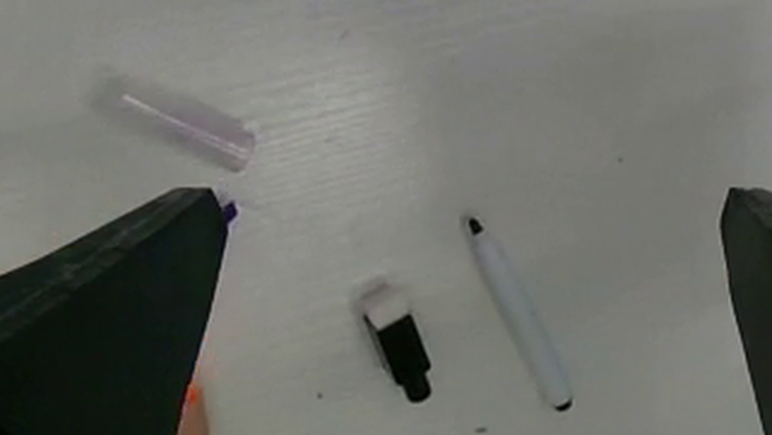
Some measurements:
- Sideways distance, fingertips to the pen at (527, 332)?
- About 1.4 cm to the right.
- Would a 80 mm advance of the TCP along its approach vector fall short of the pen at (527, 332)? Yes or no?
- No.
